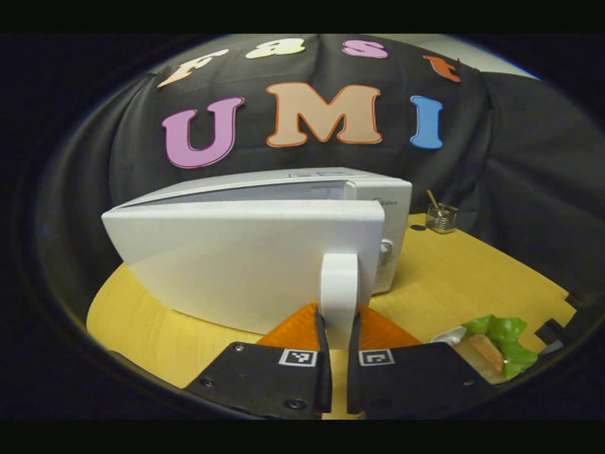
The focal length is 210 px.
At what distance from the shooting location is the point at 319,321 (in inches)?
4.29

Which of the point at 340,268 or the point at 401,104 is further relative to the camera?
the point at 401,104

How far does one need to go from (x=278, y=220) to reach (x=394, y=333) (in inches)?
4.12

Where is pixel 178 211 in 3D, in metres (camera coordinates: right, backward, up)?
(-0.105, -0.146, 0.015)

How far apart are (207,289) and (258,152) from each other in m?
0.500

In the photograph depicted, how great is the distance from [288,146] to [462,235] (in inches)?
24.64

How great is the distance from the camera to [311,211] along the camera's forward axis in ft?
0.418

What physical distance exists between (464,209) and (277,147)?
0.689 meters

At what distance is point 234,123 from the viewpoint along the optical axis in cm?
50.6

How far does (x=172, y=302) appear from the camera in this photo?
0.707ft

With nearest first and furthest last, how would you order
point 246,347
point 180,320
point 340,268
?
point 246,347 → point 340,268 → point 180,320

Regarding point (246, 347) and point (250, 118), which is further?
point (250, 118)

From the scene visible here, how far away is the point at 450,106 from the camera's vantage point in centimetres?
44.2

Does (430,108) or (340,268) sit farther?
(430,108)

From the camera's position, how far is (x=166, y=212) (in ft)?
0.488

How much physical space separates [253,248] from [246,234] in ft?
0.043

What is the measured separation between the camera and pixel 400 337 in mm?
80

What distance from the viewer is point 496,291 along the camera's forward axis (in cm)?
23.5

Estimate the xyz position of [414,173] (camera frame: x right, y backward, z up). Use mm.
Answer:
(364, -572, 206)

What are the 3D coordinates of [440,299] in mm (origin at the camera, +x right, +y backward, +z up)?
(231, -263, -142)

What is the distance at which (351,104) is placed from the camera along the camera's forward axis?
507mm

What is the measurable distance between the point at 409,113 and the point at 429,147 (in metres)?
0.154

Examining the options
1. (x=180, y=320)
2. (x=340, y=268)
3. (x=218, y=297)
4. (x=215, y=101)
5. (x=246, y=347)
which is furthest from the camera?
(x=215, y=101)
